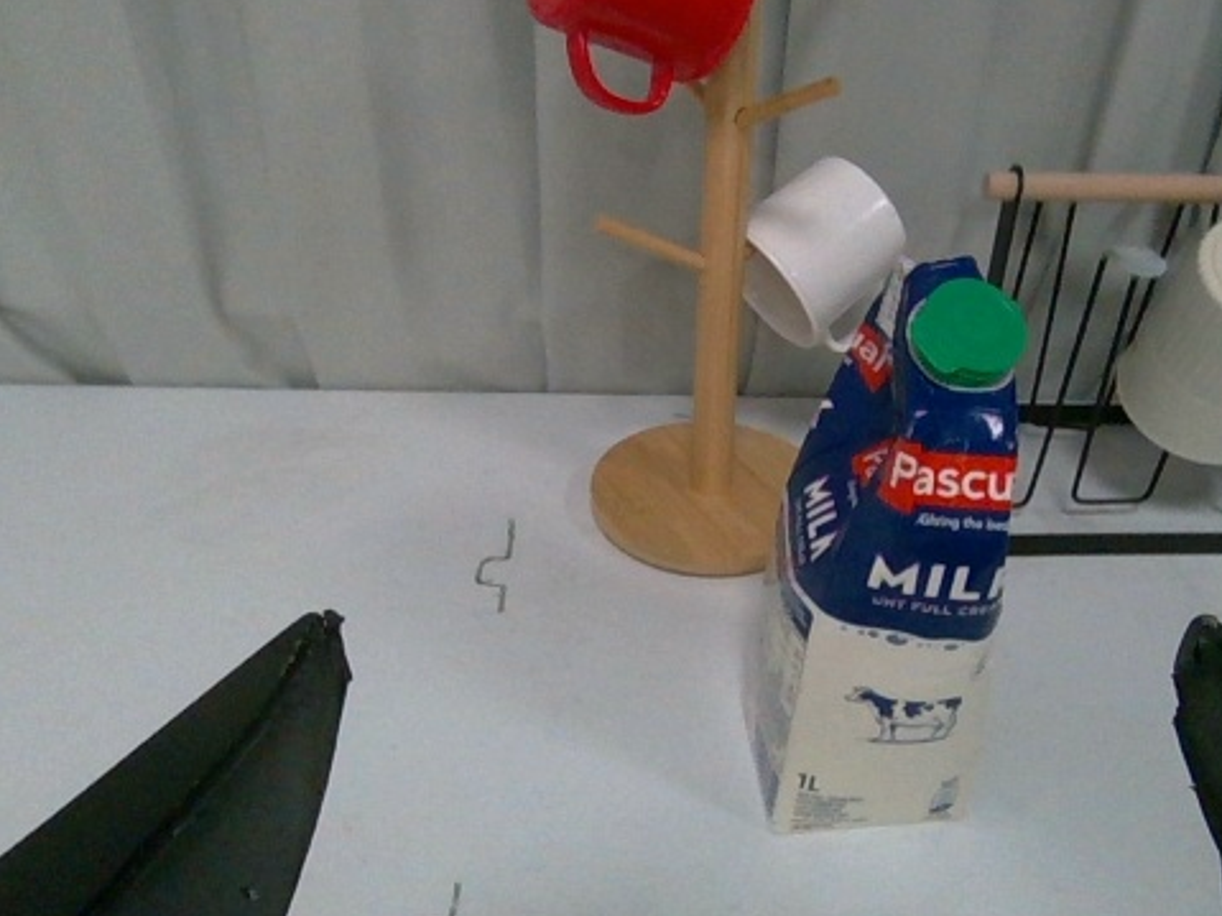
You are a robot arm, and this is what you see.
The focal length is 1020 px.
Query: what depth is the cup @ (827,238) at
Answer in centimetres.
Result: Its depth is about 46.6 centimetres.
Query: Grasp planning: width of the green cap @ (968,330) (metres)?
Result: Looks like 0.031 metres.
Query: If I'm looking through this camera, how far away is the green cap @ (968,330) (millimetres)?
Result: Close to 280 millimetres.
